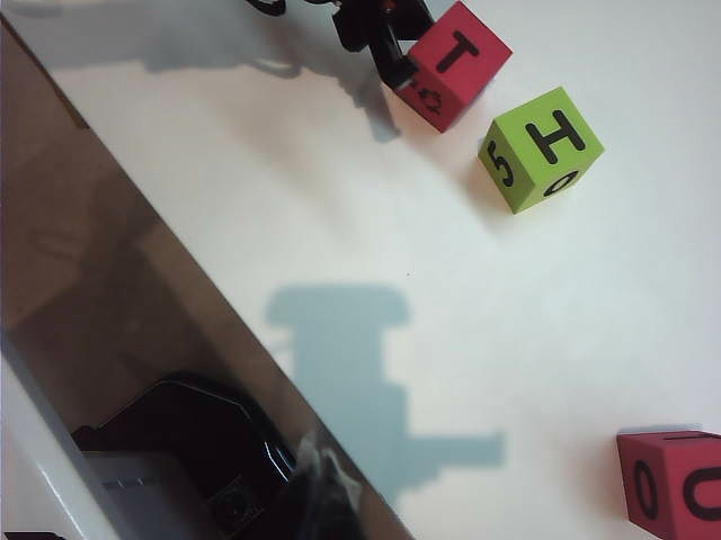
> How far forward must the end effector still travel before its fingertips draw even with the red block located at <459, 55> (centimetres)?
Something like 29.5cm.
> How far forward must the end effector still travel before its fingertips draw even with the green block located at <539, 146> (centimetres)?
Something like 24.9cm.
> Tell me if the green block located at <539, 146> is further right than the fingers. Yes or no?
yes
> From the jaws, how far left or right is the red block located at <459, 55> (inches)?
It comes to 2.4in to the right.
